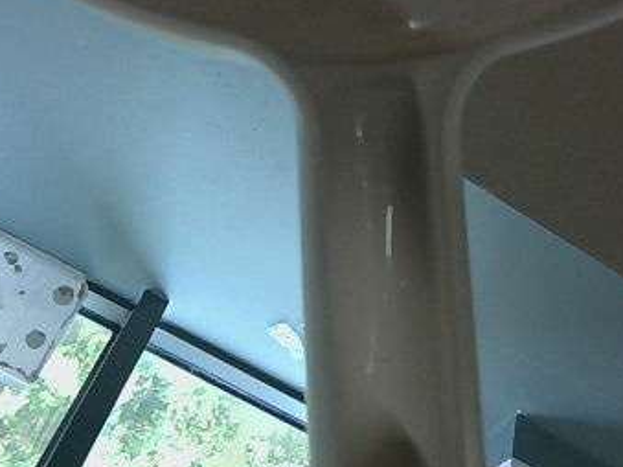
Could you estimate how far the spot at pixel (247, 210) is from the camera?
The spot at pixel (247, 210) lies at roughly 170.2 centimeters from the camera.
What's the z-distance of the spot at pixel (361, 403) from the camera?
Looking through the camera, the spot at pixel (361, 403) is about 14.1 centimeters away.
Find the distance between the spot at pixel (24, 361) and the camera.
The spot at pixel (24, 361) is at a depth of 193.7 centimeters.
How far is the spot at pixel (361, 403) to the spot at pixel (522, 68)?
distance from the spot at pixel (361, 403) to the spot at pixel (522, 68) is roughly 39.7 centimeters
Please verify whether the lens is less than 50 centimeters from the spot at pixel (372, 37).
yep
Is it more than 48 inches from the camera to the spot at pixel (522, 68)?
nope
